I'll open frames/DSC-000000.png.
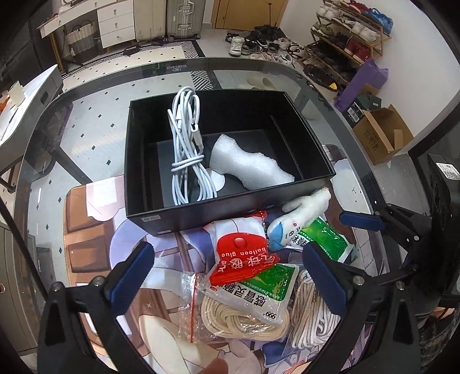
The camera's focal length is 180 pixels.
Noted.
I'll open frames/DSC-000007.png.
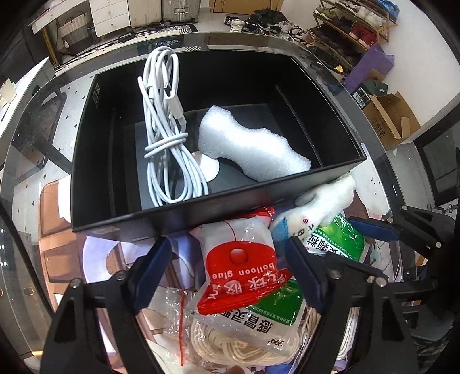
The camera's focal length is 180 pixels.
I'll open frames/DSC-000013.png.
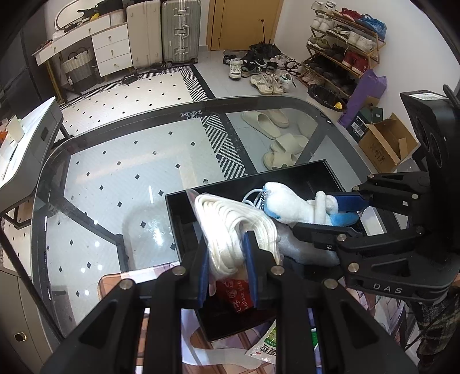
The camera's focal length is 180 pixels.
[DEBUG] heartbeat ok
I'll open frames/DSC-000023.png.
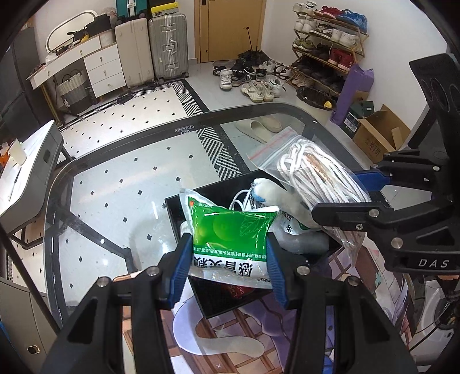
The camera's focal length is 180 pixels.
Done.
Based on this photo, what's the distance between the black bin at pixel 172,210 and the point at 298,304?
around 13.7 cm
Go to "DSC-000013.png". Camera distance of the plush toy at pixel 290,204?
around 13.2 cm
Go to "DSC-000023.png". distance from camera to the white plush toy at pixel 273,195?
around 16.5 cm
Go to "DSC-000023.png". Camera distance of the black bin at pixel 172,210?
around 16.5 cm
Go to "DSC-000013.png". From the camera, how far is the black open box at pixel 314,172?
around 18.8 cm
